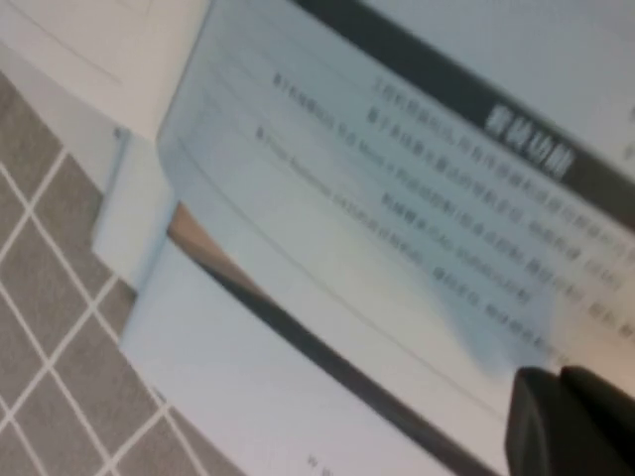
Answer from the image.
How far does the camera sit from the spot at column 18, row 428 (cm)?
About 28cm from the camera.
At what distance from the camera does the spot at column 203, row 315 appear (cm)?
The depth is 19cm.
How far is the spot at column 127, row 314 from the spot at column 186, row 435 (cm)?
5cm or so.
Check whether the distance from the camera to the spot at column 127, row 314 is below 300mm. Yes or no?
Yes.
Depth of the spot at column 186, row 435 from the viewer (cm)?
It's roughly 23cm from the lens.
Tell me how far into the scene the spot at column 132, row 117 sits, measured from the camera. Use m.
That's 0.19m.
